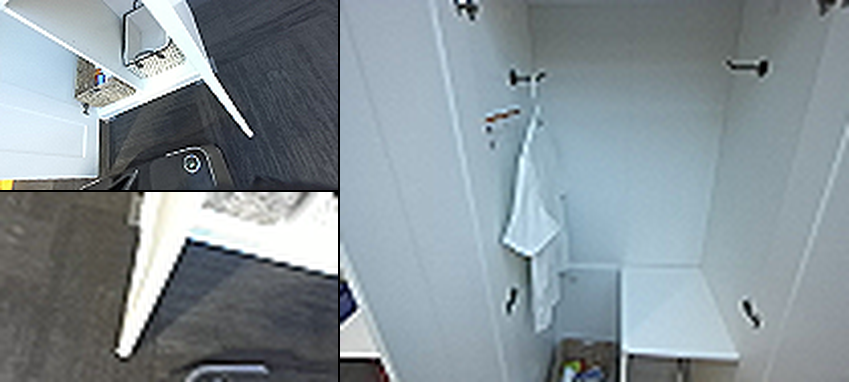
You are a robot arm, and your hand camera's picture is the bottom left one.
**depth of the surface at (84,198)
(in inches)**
39.5 inches.

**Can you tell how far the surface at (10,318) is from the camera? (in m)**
0.819 metres.

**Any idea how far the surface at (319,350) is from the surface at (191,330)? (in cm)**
36.3 centimetres.

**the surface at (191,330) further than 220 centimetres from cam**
No.

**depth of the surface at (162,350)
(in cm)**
86.0 centimetres.

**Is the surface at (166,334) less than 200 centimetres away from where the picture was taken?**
Yes.

